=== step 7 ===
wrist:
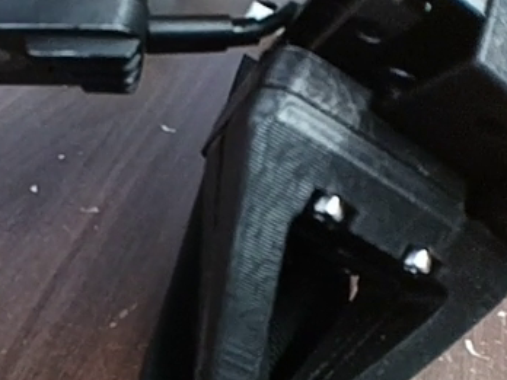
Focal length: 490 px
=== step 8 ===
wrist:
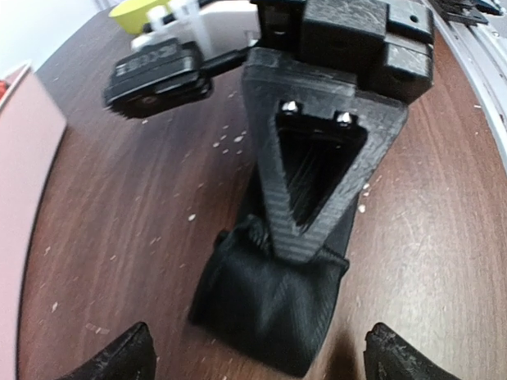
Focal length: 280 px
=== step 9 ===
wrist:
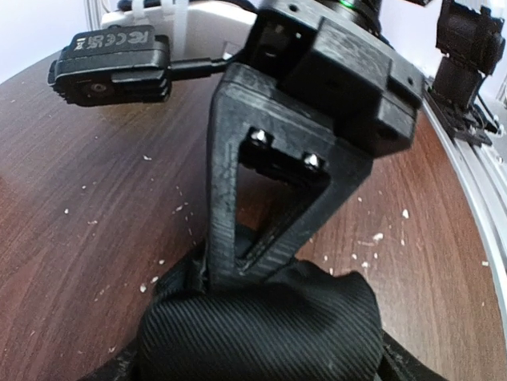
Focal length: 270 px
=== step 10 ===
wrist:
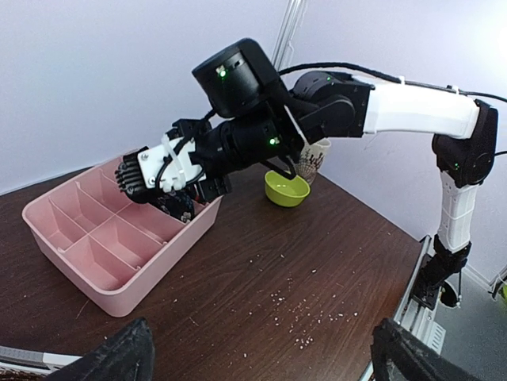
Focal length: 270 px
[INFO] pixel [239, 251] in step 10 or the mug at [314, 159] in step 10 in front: pixel [239, 251] in step 10
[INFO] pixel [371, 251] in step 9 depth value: 5.3in
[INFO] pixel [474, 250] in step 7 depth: 3.5in
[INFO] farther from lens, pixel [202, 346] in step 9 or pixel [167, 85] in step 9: pixel [167, 85] in step 9
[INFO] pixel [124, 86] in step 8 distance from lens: 4.5in
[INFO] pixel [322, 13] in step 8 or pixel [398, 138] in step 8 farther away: pixel [398, 138] in step 8
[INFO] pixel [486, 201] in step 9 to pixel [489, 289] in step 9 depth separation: 2.2in
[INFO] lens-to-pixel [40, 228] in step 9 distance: 5.1in
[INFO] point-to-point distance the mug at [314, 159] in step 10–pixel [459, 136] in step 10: 16.8in
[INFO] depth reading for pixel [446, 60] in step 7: 2.8in
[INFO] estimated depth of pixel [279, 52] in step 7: 3.4in
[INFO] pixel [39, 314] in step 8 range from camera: 5.5in
